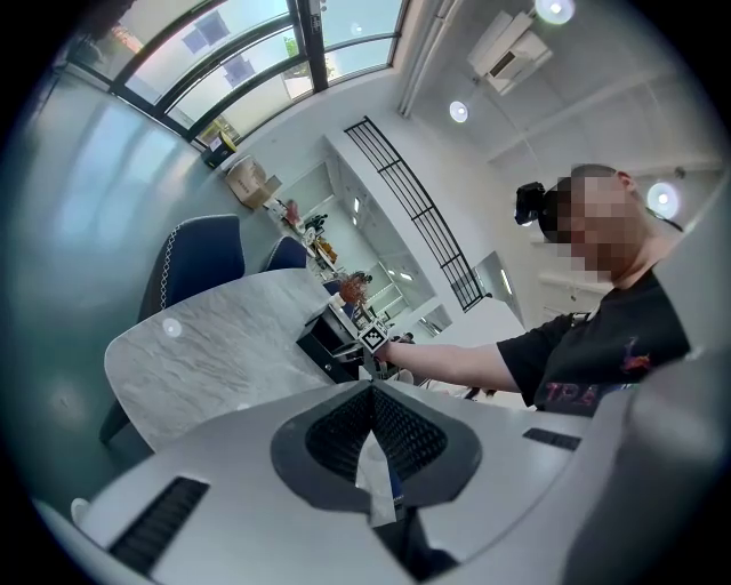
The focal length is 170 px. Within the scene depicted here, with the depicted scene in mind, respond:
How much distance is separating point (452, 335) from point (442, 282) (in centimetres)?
137.1

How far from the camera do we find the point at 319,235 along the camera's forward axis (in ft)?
18.915

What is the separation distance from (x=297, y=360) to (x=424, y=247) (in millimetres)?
4127

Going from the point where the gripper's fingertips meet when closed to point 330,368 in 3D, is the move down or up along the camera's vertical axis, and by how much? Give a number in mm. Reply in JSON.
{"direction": "down", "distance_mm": 167}

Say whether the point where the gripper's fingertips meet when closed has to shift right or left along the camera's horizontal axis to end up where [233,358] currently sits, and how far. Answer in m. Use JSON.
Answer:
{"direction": "left", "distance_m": 0.247}

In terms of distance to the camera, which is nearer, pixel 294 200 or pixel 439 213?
pixel 439 213

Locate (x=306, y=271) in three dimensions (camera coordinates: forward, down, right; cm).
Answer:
(102.1, -13.6, -38.6)

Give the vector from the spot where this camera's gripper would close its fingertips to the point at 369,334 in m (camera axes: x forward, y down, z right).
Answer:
(0.388, 0.067, -0.008)

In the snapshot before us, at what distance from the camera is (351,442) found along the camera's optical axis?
0.080 metres

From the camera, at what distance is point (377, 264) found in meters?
6.175

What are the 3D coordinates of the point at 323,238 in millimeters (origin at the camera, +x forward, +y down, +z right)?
(5880, -1967, -1623)

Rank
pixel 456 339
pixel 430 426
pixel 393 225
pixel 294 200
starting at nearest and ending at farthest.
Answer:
pixel 430 426 → pixel 456 339 → pixel 393 225 → pixel 294 200

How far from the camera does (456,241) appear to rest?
156.83 inches

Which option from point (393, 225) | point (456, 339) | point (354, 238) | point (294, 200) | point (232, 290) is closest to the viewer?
point (232, 290)

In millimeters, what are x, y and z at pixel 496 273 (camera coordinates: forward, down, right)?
(4556, -602, 3857)

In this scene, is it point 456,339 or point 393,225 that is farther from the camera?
point 393,225

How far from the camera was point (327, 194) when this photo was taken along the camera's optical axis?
18.240 feet

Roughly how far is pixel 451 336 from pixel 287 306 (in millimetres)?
3808

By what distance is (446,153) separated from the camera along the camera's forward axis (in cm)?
342.7

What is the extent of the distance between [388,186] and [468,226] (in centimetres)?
225.2

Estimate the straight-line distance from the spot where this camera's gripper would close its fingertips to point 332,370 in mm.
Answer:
430

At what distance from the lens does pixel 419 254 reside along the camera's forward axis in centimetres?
405.1

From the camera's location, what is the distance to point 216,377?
0.195 meters

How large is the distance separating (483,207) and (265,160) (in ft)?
17.445

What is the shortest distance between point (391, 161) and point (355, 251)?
318.4 cm

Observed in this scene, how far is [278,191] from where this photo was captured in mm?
3976
